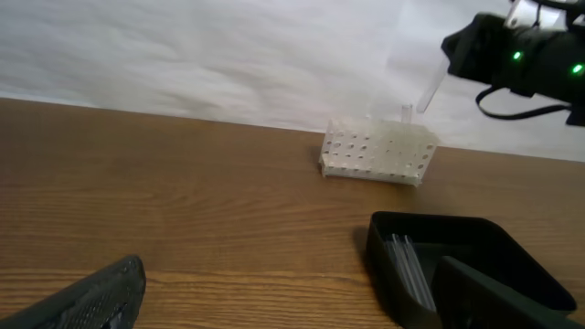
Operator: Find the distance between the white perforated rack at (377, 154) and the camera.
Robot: Around 49.4 cm.
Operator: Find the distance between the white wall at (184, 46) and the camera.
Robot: Around 54.7 cm.
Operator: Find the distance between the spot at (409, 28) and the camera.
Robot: Around 57.5 cm.
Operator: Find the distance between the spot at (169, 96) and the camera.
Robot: Around 59.2 cm.
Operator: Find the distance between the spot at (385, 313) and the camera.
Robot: Around 29.5 cm.
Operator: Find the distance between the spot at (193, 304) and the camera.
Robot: Around 27.0 cm.
